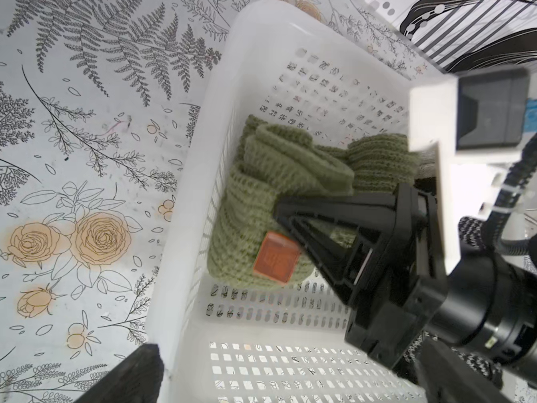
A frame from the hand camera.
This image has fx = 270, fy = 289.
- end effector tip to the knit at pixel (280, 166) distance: 12 centimetres.
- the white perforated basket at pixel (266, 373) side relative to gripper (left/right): Left.
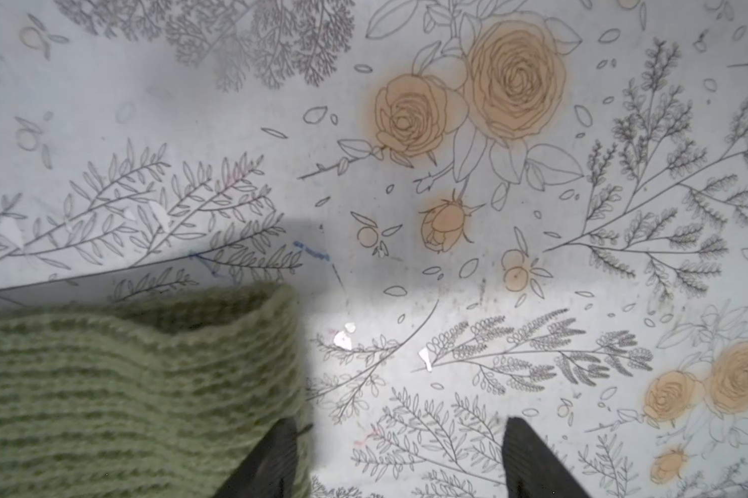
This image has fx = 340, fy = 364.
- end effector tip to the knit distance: 11 centimetres.
